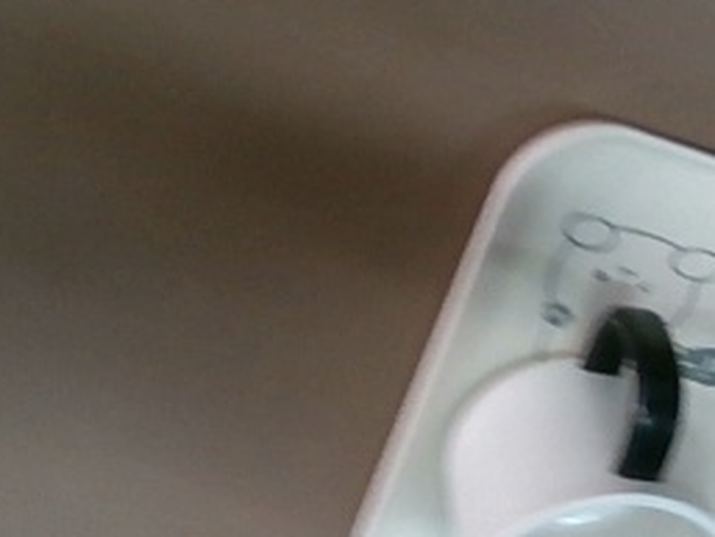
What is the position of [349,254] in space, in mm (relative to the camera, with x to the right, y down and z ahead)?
(-2, -4, 365)

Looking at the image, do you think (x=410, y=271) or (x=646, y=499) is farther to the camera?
(x=410, y=271)

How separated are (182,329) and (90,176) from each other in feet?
0.20

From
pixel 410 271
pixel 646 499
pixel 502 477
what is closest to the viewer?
pixel 646 499

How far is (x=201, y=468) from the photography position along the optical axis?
40.6 cm

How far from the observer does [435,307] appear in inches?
14.78

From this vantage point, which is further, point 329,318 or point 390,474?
point 390,474

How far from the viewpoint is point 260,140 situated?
13.61 inches

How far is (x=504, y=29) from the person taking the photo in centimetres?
33.0

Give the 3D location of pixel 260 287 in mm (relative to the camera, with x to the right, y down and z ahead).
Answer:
(-32, 7, 370)

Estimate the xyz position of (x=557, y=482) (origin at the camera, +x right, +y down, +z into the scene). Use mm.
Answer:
(61, 66, 322)

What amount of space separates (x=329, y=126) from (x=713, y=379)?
0.17 m

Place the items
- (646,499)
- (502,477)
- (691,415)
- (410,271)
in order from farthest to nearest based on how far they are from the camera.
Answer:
(691,415) → (410,271) → (502,477) → (646,499)

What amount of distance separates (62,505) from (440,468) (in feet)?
0.47

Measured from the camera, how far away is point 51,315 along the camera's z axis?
374 mm

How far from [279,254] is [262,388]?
0.05 metres

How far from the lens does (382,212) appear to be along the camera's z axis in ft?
1.18

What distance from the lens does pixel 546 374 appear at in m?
0.38

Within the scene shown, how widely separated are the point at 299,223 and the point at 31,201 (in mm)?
84

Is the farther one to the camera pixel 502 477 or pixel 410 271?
pixel 410 271

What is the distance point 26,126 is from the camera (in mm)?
343

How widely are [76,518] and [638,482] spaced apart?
0.715 ft

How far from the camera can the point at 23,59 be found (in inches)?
13.13
